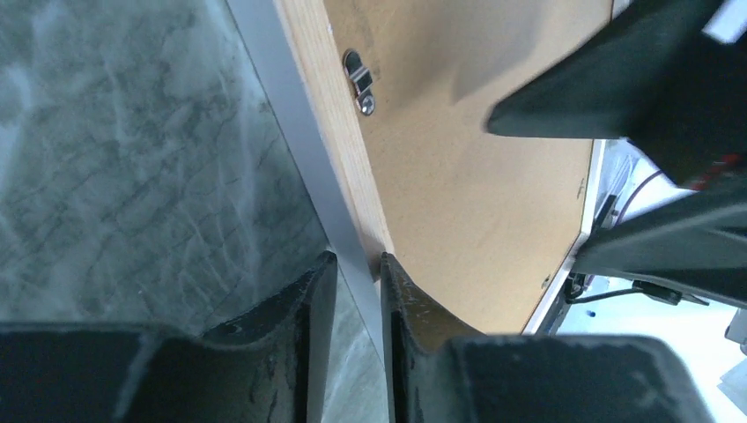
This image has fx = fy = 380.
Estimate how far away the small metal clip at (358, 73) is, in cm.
13.6
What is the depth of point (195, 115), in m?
0.100
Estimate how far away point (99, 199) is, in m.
0.090
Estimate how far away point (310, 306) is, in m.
0.090
